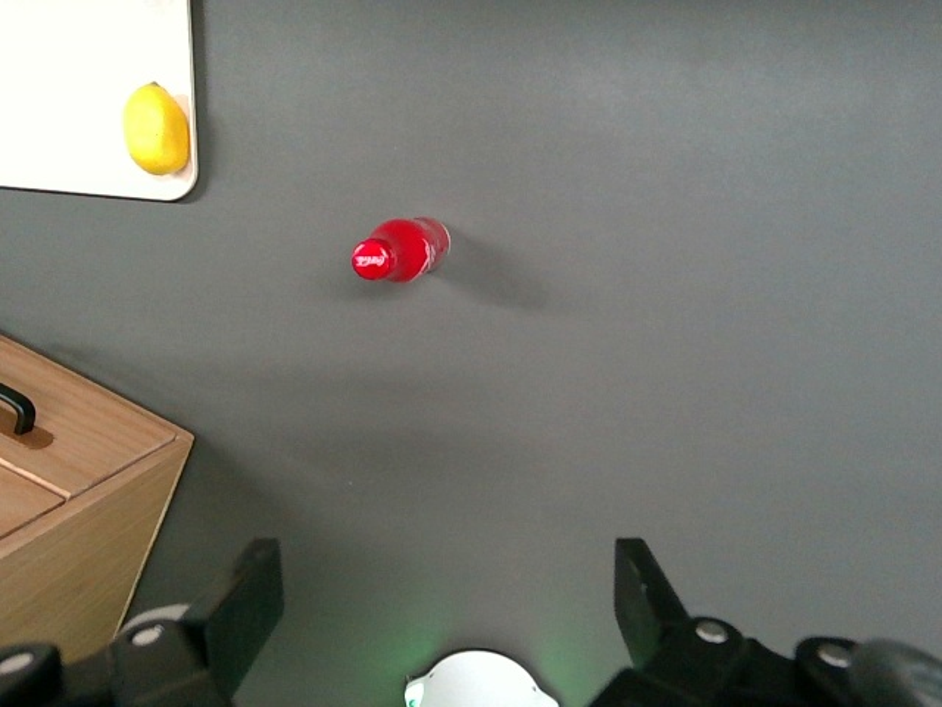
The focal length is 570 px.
<question>What would the lemon measure tip to tip? A rough figure will do. Write numbers in words.</question>
<answer>Eighty-four millimetres.</answer>
<question>Looking at this photo, what's the depth of the lemon? A rough figure will do. Write numbers in words.</question>
<answer>Five hundred twenty-five millimetres.</answer>
<question>I'd like to know which is nearer the camera: the red bottle or the handle at x=15, y=398.</question>
<answer>The red bottle.</answer>
